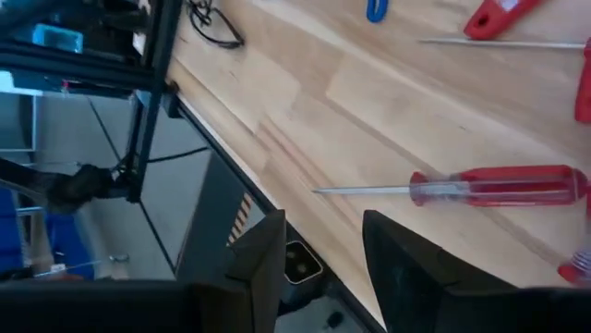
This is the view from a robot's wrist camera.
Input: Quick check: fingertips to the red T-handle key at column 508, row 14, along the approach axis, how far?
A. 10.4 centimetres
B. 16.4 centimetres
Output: A.
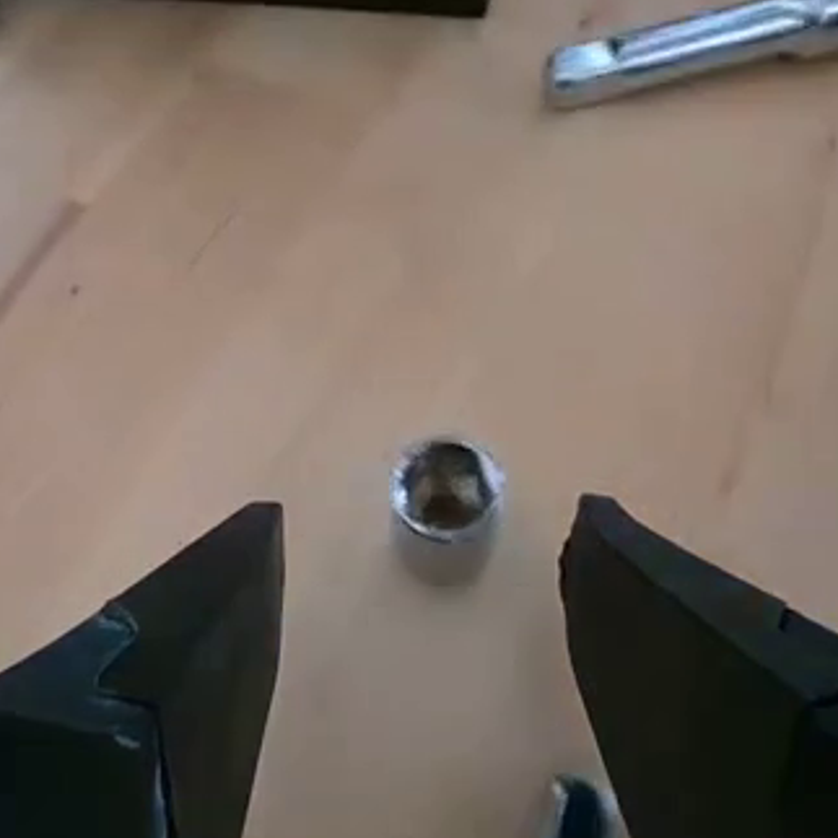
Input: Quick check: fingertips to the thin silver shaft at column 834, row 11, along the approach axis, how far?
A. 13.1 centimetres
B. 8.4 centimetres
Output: B.
